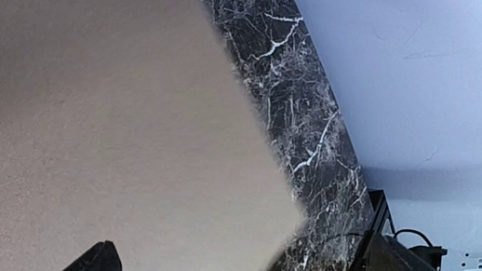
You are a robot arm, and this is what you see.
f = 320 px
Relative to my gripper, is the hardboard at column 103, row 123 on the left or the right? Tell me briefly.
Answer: The hardboard at column 103, row 123 is positioned to the gripper's left.
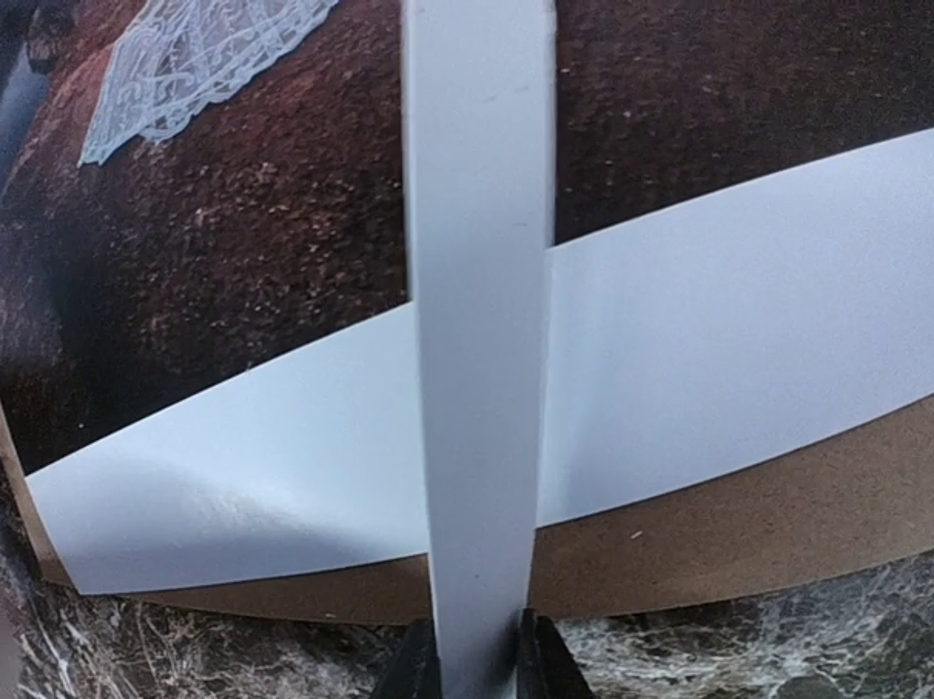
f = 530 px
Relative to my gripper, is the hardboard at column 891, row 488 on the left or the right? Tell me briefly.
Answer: The hardboard at column 891, row 488 is positioned to the gripper's right.
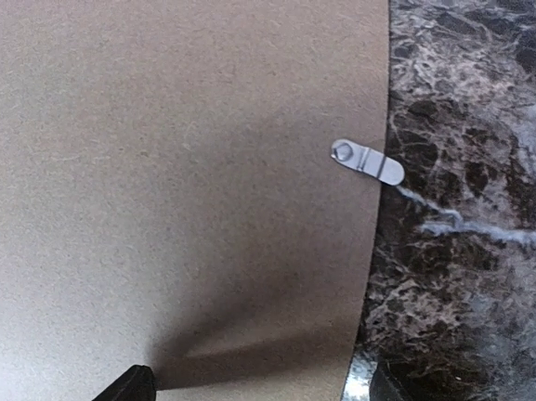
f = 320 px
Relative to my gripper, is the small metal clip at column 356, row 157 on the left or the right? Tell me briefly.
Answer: The small metal clip at column 356, row 157 is positioned to the gripper's right.
